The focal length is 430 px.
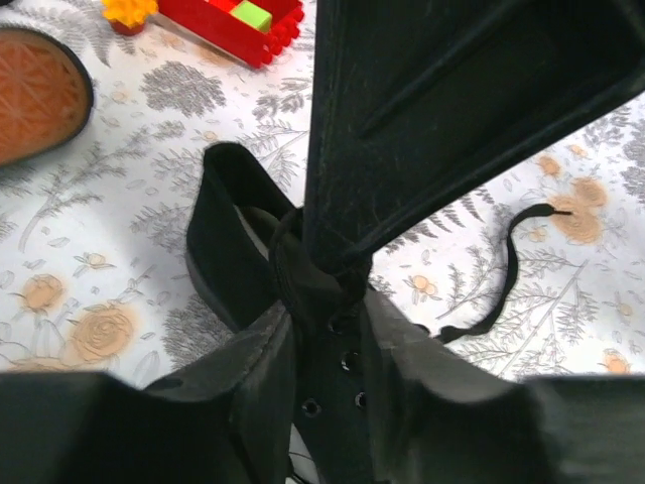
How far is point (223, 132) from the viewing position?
12.28 inches

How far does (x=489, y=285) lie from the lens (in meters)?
0.281

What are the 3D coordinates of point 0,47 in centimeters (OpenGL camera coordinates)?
(-16.6, 10.0, -22.8)

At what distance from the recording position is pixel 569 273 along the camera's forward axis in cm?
30.0

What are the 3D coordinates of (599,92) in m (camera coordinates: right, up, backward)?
(0.046, 0.025, -0.071)

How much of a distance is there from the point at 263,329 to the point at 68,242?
0.190 m

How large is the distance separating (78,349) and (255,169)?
0.406 feet

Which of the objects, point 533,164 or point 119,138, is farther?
point 533,164

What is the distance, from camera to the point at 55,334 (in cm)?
21.6

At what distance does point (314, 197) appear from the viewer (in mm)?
102

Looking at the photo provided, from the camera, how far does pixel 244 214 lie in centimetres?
20.4

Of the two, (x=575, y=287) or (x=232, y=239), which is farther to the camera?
(x=575, y=287)

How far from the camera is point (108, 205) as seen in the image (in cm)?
26.2

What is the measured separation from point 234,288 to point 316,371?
0.176 ft

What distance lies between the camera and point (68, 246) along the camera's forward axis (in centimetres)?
24.3

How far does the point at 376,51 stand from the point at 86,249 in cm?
21.6

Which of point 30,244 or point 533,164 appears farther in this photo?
point 533,164

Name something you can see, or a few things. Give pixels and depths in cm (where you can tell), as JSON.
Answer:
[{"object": "red block", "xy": [230, 25], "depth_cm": 34.0}, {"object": "tongue", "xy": [319, 277]}]
